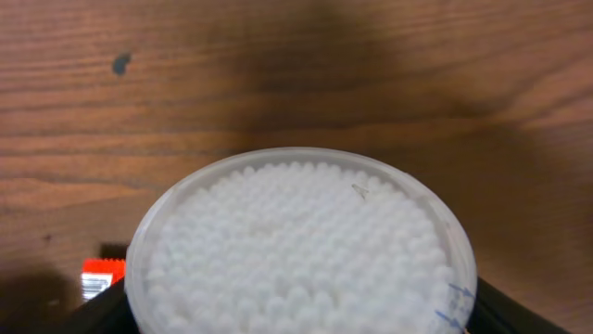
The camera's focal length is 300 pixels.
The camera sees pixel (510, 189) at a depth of 0.19 meters.
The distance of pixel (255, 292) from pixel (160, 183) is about 0.14 meters.
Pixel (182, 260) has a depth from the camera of 0.07 meters.
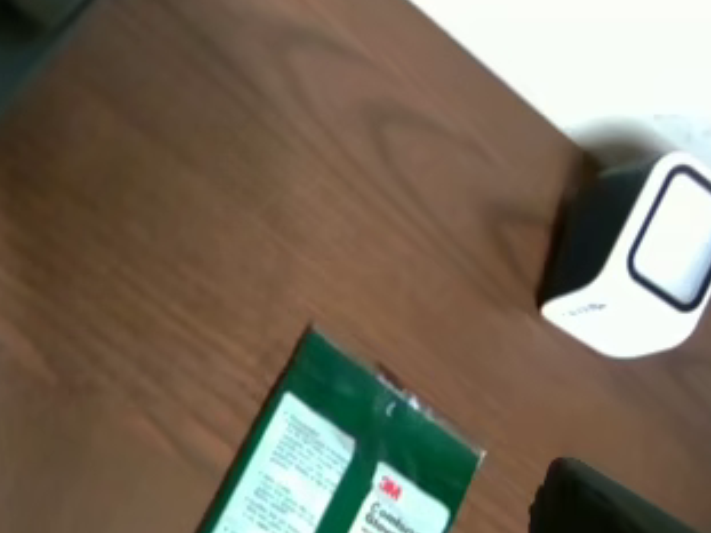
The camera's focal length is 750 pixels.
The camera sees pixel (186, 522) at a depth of 0.38 meters.
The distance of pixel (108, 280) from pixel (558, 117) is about 0.38 meters.
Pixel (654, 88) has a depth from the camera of 0.54 meters.
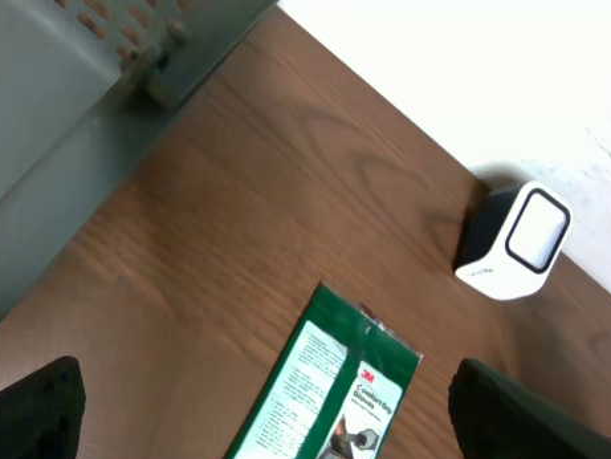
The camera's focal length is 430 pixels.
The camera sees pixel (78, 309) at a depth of 0.33 meters.
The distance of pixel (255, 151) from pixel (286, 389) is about 0.23 meters.
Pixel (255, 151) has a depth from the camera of 0.43 meters.
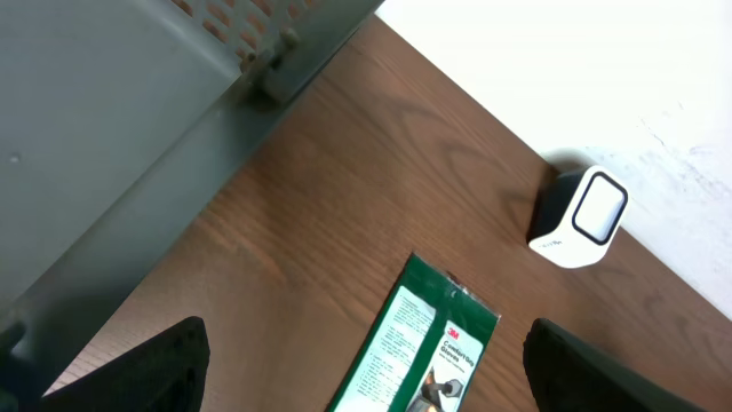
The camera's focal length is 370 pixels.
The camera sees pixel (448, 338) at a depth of 0.42 meters.
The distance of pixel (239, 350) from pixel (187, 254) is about 0.10 meters.
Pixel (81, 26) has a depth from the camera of 0.33 meters.
